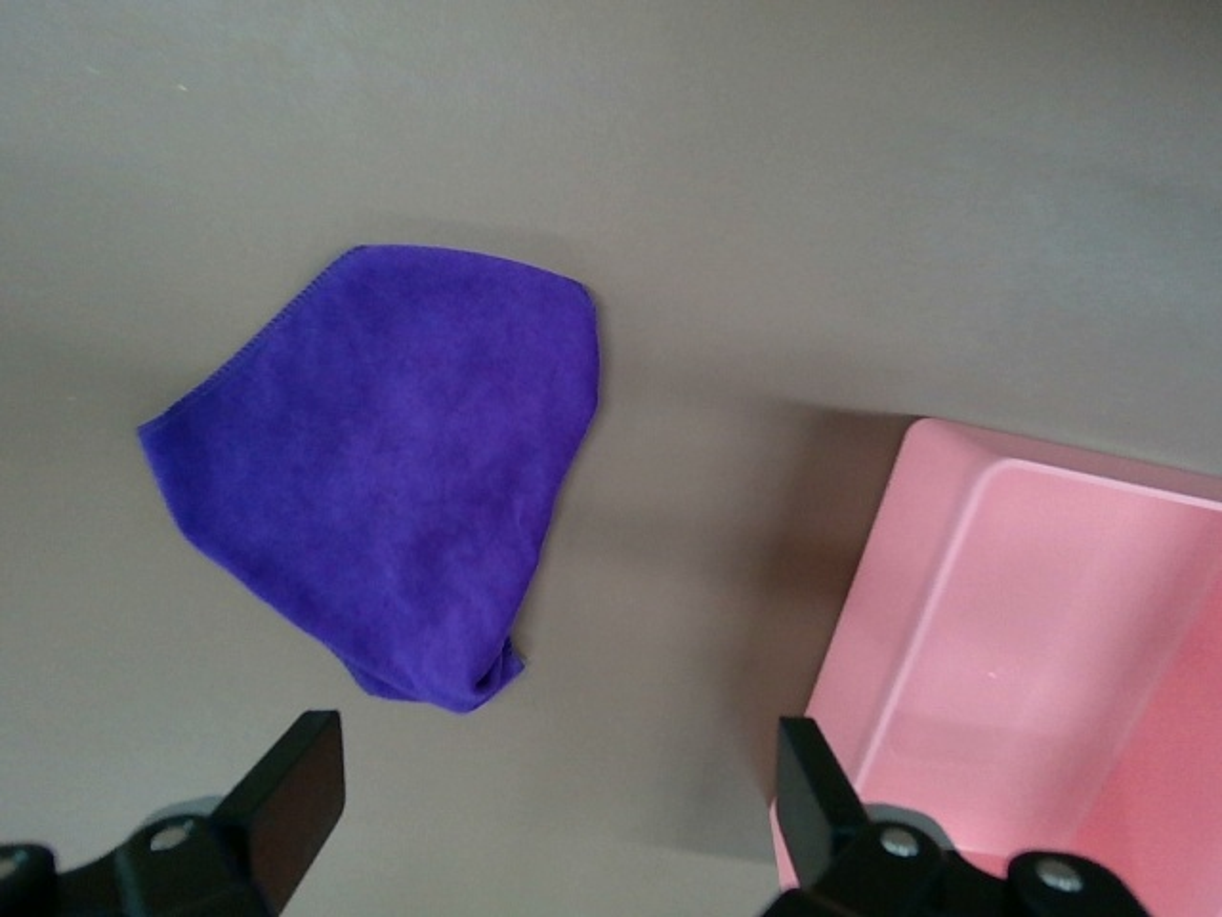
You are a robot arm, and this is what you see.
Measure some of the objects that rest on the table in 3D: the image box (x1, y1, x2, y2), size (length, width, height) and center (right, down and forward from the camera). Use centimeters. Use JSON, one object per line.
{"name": "purple cloth", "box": [139, 246, 598, 713], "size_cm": [26.7, 22.6, 2.0], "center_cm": [-14.1, 0.9, 41.1]}

